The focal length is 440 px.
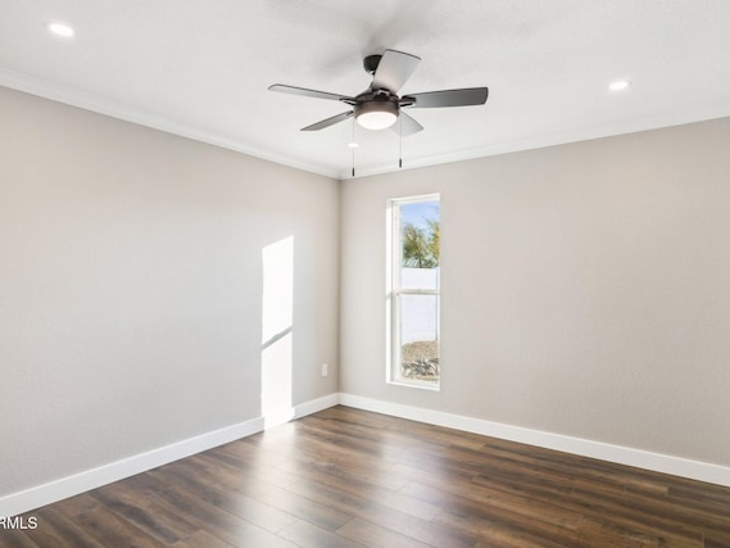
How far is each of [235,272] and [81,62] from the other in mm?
1976

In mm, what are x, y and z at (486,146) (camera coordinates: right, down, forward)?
(1131, -1181, 4159)

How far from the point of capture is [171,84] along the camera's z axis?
9.27ft

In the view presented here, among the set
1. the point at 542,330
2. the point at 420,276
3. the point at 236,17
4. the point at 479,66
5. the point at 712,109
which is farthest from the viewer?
the point at 420,276

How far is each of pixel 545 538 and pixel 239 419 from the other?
2.65 m

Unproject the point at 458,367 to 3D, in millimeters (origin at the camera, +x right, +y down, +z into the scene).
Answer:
(914, 916, 4369)

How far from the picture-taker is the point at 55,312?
288 cm

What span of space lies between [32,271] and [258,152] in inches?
83.9

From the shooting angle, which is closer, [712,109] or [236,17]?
[236,17]

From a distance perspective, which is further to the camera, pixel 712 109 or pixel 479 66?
pixel 712 109

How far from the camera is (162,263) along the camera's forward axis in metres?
3.46

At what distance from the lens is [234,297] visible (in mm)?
4010

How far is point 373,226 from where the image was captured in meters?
4.98

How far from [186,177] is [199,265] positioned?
28.6 inches

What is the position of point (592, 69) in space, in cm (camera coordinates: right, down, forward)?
(134, -120, 265)

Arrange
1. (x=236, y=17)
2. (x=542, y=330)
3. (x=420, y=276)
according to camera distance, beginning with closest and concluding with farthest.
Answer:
(x=236, y=17) < (x=542, y=330) < (x=420, y=276)

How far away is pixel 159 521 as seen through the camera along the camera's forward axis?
2634mm

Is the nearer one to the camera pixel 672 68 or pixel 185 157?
pixel 672 68

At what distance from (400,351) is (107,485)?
2.98 meters

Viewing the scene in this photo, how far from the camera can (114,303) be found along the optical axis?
317cm

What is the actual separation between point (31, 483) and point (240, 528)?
1390mm

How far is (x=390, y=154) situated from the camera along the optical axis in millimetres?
4448

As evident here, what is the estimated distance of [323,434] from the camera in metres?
4.15
